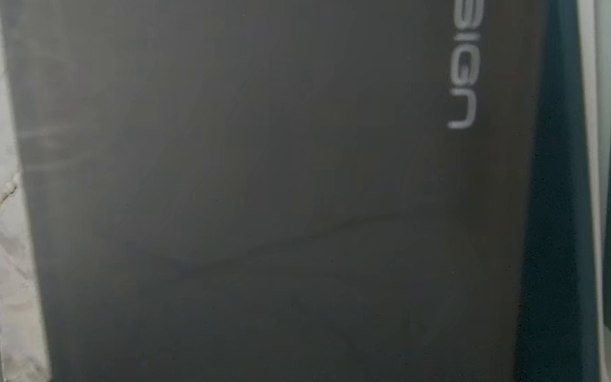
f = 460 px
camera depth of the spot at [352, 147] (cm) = 6.2
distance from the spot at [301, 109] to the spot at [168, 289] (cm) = 3.0
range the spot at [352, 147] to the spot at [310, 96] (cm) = 0.9
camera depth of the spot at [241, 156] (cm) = 6.1
